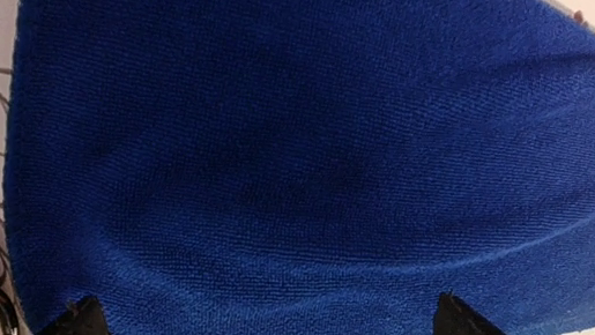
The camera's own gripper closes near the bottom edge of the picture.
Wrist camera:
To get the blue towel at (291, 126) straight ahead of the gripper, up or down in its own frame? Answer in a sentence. It's up in the gripper's frame.
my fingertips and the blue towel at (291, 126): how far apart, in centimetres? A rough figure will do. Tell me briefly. Close to 5 cm.
